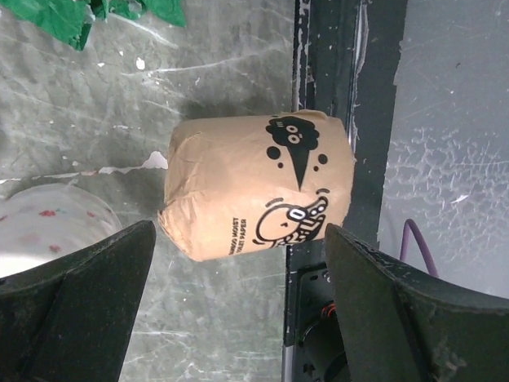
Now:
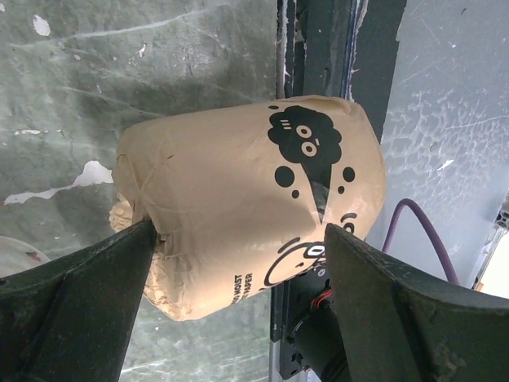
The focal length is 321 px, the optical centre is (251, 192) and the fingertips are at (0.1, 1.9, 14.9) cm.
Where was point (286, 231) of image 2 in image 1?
[272, 190]
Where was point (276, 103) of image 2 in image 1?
[278, 114]
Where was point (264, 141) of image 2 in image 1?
[262, 131]
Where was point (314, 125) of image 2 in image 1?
[300, 126]
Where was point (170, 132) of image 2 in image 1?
[202, 122]
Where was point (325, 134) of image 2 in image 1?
[307, 132]
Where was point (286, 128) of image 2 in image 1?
[279, 126]
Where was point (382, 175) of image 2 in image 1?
[353, 166]
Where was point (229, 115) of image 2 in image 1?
[242, 118]
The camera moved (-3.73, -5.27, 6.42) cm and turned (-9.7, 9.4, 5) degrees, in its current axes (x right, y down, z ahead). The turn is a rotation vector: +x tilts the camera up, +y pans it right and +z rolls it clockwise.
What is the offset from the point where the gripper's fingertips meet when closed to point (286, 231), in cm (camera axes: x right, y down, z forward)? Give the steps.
Match in image 1: (272, 190)
Lens distortion: small
Corrected for the turn = (272, 190) rotated by (9.7, -9.4, -5) degrees = (216, 135)
Shift in y = 135 − 231 = -96 px
Pixels from centre = 135 − 192 = -57 px
Depth = (focal length × move down − pixels from centre × move ahead) / shift = (321 × (-5.27) − (-57) × 6.42) / (-96) = (-1691.67 − (-365.94)) / (-96) = -1325.73 / (-96) = 13.8 cm
Right of the camera = (x − centre x) × depth / focal length = (286 − 251) × 13.8 / 321 = 1.5 cm
Down from the camera = (y − centre y) × depth / focal length = (231 − 192) × 13.8 / 321 = 1.7 cm
From the fingertips = (right, down, depth) − fingertips = (1.5, 1.7, 13.8) − (0.1, 1.9, 14.9) = (1.4, -0.2, -1.1) cm
Between the fingers? yes
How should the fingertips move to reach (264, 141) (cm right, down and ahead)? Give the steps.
Match in image 1: (262, 131)
Lens distortion: small
Corrected for the turn = (262, 131) rotated by (9.7, -9.4, -5) degrees = (200, 73)
Shift in y = 73 − 141 = -68 px
Pixels from centre = 73 − 192 = -119 px
Depth = (focal length × move down − pixels from centre × move ahead) / shift = (321 × (-5.27) − (-119) × 6.42) / (-68) = (-1691.67 − (-763.98)) / (-68) = -927.69 / (-68) = 13.6 cm
Right of the camera = (x − centre x) × depth / focal length = (264 − 251) × 13.6 / 321 = 0.6 cm
Down from the camera = (y − centre y) × depth / focal length = (141 − 192) × 13.6 / 321 = -2.2 cm
From the fingertips = (right, down, depth) − fingertips = (0.6, -2.2, 13.6) − (0.1, 1.9, 14.9) = (0.5, -4.1, -1.3) cm
Between the fingers? no
